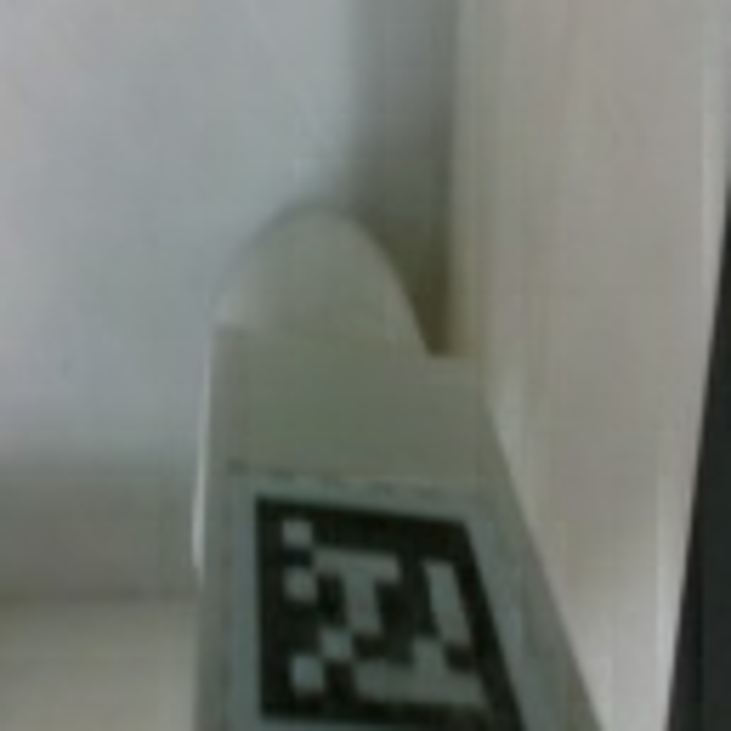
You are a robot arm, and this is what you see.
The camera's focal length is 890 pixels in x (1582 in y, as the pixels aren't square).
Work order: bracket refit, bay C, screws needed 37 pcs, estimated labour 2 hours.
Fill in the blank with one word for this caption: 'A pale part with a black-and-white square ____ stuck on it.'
Marker

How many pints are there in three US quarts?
There are six pints in three US quarts.

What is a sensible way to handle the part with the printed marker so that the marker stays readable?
Grip its sides, not the marker

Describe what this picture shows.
A blurry close-up shows a pale piece with a rounded end and a black-and-white square marker, set beside a light-coloured upright surface.

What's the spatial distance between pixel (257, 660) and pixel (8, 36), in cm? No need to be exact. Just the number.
7

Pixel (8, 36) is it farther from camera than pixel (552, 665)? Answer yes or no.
Yes

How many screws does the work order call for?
37 pcs

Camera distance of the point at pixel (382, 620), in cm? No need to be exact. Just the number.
8

